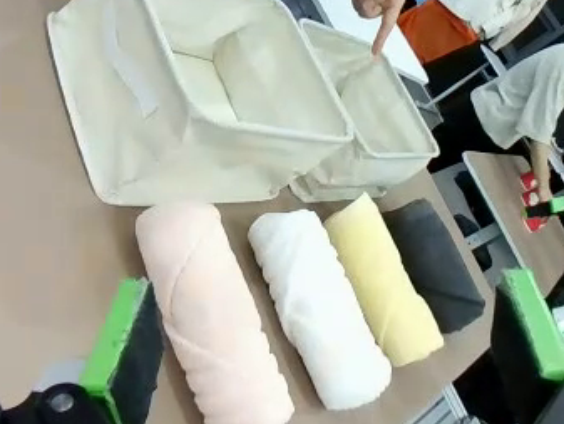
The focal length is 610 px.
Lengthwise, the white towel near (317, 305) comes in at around 21.5cm.
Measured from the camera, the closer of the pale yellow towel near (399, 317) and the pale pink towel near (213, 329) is the pale pink towel.
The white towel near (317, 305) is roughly 7.9cm across.
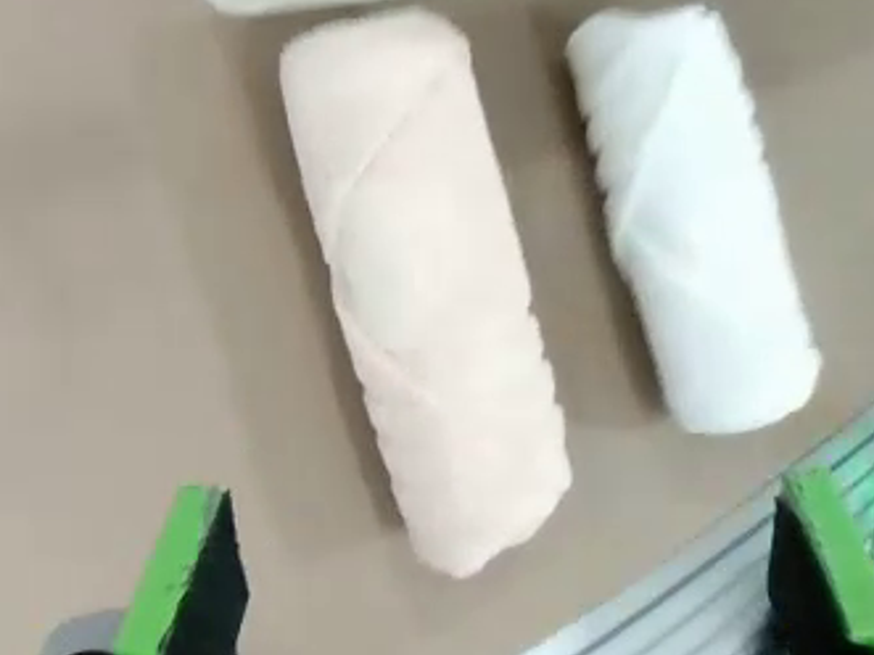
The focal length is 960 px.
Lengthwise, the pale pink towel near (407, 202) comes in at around 21.0cm.
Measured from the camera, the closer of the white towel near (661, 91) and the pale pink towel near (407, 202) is the pale pink towel.
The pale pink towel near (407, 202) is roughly 7.2cm across.
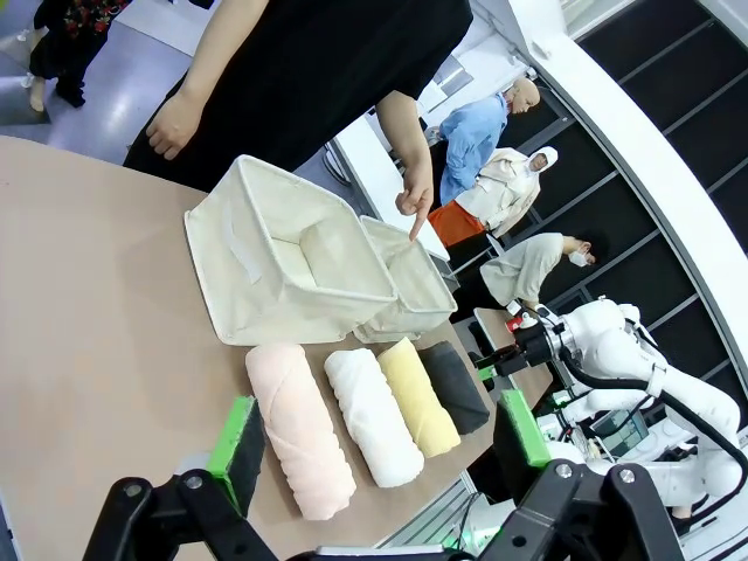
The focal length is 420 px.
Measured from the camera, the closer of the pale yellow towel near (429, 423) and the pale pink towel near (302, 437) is the pale pink towel.
